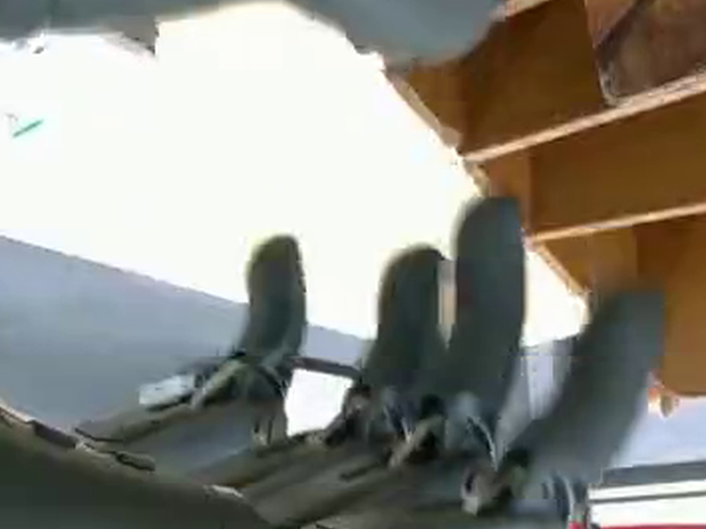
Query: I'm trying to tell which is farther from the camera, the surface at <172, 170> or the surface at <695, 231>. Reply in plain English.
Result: The surface at <172, 170> is further.
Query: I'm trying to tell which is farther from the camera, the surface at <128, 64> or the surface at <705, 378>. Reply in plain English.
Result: The surface at <128, 64> is further.
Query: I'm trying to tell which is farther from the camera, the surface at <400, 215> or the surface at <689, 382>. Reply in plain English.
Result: The surface at <400, 215> is further.
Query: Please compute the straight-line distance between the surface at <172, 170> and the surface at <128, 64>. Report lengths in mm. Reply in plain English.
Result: About 95 mm.
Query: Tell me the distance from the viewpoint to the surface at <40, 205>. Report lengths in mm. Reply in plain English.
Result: That's 438 mm.
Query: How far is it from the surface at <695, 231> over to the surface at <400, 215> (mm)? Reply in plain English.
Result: About 250 mm apart.
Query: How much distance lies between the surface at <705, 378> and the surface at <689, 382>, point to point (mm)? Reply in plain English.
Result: About 4 mm, straight-line.
